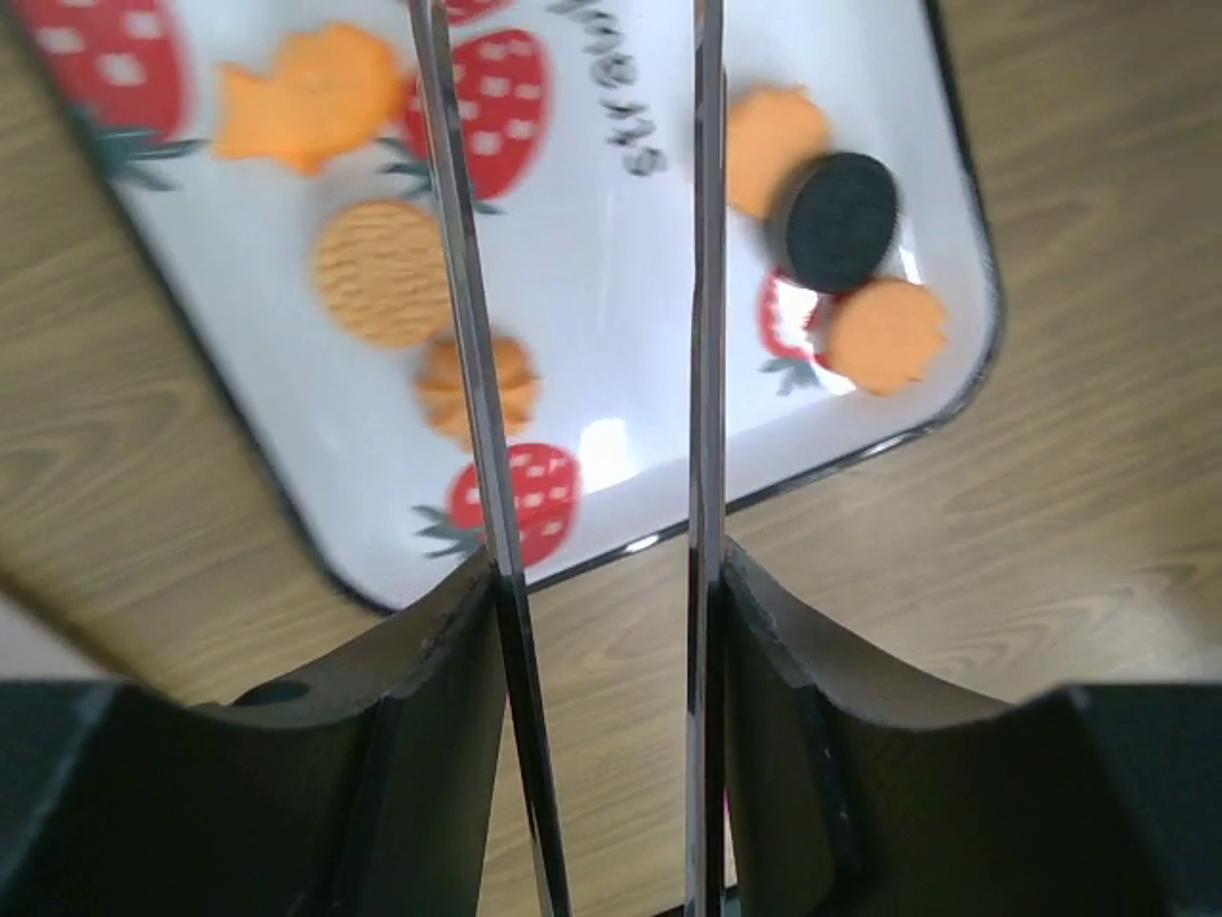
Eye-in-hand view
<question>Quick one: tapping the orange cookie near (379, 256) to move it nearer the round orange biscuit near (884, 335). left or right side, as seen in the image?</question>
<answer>left</answer>
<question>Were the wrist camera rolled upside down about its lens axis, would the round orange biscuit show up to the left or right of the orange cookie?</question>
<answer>left</answer>
